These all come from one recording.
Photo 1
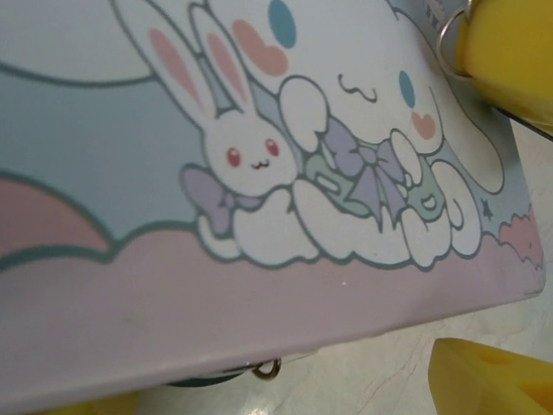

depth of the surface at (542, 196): 0.407 m
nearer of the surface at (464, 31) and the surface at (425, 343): The surface at (464, 31)
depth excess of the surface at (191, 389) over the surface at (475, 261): 0.021 m
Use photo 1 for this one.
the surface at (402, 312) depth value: 0.073 m
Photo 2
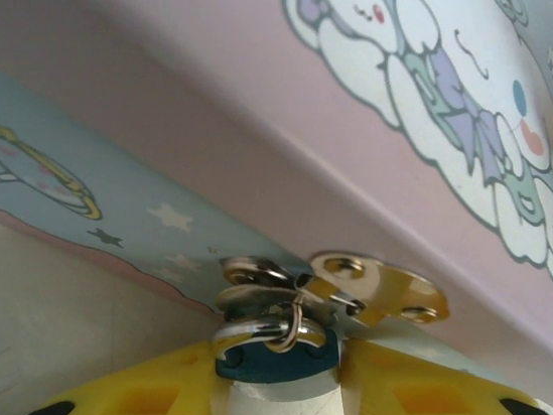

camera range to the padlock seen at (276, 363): 0.079 m
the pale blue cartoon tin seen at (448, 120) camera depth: 0.054 m
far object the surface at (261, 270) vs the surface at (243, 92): The surface at (261, 270)
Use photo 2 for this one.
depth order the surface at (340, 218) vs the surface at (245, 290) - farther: The surface at (245, 290)
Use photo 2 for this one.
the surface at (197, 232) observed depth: 0.062 m
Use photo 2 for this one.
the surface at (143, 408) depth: 0.072 m
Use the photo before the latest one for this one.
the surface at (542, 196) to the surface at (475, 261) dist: 0.393 m
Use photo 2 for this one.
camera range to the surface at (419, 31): 0.055 m
